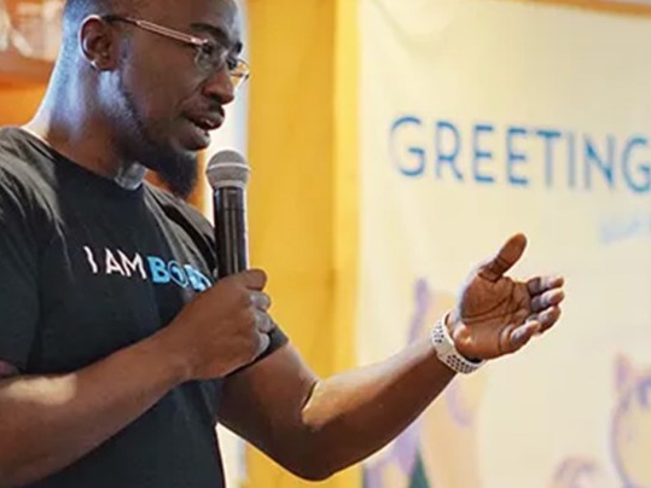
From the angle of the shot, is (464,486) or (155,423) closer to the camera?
(155,423)

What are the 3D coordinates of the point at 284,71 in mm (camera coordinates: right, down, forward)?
(-84, -351, 6299)

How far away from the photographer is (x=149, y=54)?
3.11m

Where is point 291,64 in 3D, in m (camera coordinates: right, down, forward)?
(-0.07, -0.36, 6.28)

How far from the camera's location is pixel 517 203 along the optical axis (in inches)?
266

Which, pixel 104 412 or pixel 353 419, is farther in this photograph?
pixel 353 419

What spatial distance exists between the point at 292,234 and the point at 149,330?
10.2 ft

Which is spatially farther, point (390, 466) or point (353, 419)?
point (390, 466)

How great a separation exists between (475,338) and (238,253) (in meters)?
0.36

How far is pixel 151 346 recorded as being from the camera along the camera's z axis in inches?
112

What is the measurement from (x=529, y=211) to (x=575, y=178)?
0.71 ft

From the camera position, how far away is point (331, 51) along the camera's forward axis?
6.17 metres

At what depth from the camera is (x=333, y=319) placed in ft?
20.1

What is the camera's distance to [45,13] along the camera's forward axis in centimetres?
643

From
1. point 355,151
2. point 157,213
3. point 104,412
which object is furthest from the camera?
point 355,151

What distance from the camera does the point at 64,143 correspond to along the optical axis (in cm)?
322

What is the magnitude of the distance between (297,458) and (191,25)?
0.69 metres

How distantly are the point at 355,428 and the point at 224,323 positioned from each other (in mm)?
735

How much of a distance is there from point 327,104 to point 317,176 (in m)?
0.15

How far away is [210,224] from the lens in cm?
368

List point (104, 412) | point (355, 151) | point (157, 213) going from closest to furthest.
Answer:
point (104, 412) → point (157, 213) → point (355, 151)

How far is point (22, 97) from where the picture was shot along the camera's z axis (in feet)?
21.7

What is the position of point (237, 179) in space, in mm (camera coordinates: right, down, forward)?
(-94, -69, 3315)
